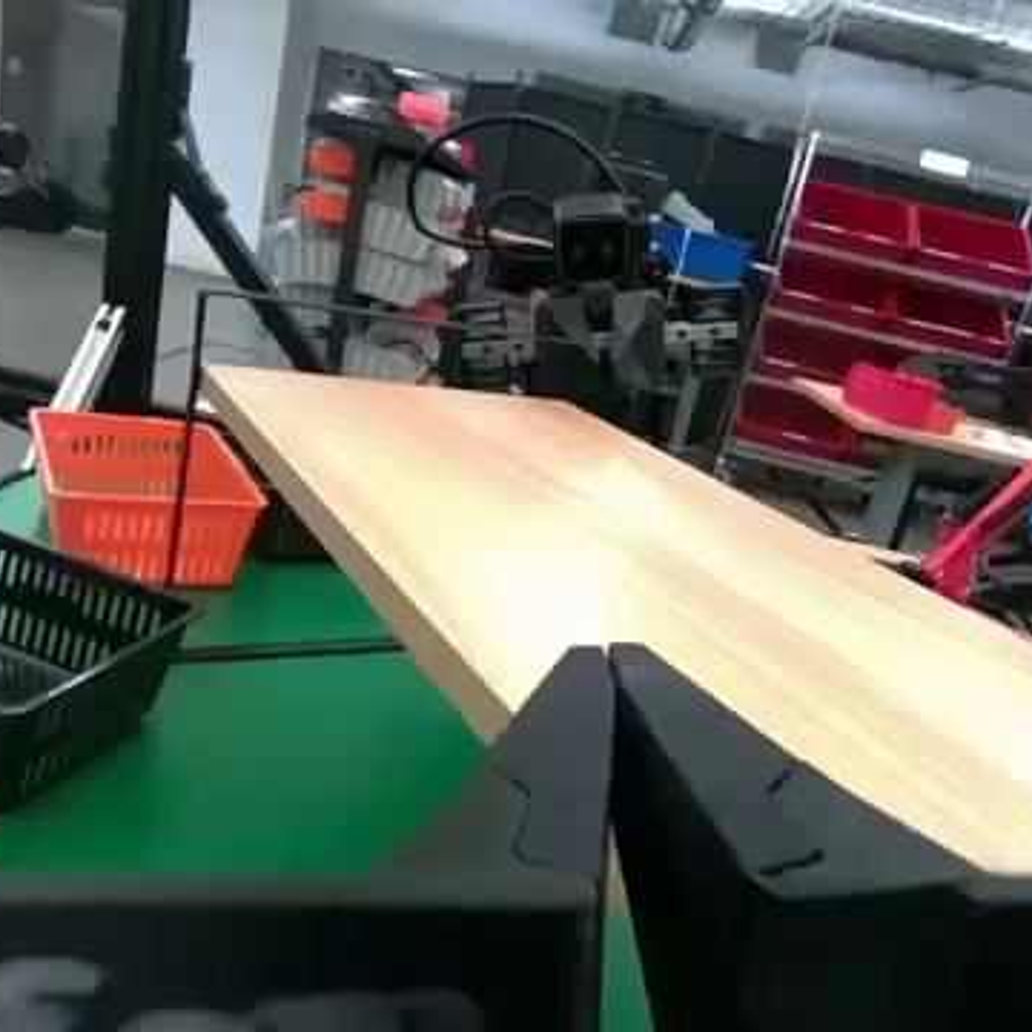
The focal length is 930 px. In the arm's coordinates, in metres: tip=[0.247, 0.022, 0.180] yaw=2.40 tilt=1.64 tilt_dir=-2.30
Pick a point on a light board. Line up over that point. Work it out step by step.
Light board: at (741, 632)
Spot straight below the gripper: (534, 933)
Gap right in the image ≈ 0.058 m
Gap up in the image ≈ 0.126 m
Image right, in the arm's axes = (cos(yaw), sin(yaw)) = (cos(2.40), sin(2.40)) = (-0.737, 0.675)
Image up, in the arm's axes = (-sin(yaw), cos(yaw)) = (-0.675, -0.737)
Move = gap right × image right + gap up × image up = 0.058 × (-0.737, 0.675) + 0.126 × (-0.675, -0.737) = (-0.128, -0.054) m
New position = tip + move = (0.247, 0.022) + (-0.128, -0.054) = (0.119, -0.032) m
Length of the move = √((-0.128)² + (-0.054)²) = 0.139 m
Lined up before the move (within 0.02 m)? 0.139 ≥ 0.02, so no
